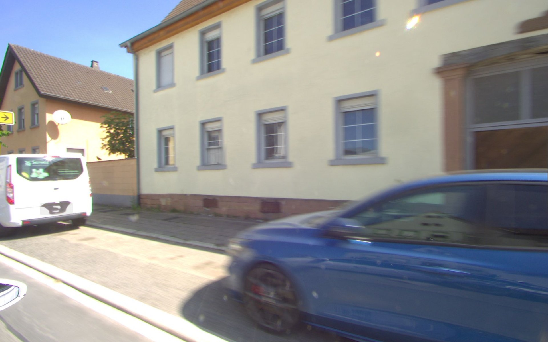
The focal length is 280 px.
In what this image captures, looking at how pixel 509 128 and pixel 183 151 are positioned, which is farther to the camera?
pixel 183 151

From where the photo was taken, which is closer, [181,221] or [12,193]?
[12,193]

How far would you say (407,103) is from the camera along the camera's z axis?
6.06 meters

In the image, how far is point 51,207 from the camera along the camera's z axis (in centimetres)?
704

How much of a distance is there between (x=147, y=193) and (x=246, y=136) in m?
5.49

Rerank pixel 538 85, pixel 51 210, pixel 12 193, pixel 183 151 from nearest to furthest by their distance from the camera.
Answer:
pixel 538 85, pixel 12 193, pixel 51 210, pixel 183 151

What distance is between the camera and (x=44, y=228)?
25.8 ft

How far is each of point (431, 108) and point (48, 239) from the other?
898cm

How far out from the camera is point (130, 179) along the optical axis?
39.6 ft

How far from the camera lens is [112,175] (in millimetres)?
12934

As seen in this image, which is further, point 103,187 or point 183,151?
point 103,187

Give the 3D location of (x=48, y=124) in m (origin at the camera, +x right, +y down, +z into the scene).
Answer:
(-13.90, -3.05, 17.21)

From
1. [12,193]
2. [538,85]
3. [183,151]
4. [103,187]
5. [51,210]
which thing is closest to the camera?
[538,85]

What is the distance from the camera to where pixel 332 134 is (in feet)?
22.9

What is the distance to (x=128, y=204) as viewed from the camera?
1215 centimetres

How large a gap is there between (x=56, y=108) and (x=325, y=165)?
61.1ft

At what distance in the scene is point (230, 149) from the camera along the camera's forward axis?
890 cm

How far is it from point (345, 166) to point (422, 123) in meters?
1.88

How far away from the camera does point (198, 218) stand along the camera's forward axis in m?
8.72

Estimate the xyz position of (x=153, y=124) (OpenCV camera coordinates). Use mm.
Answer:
(-4773, -1954, 11042)

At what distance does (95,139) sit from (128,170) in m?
9.85

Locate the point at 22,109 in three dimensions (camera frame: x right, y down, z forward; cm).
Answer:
(-1758, -446, 1952)

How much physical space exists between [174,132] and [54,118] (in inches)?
485
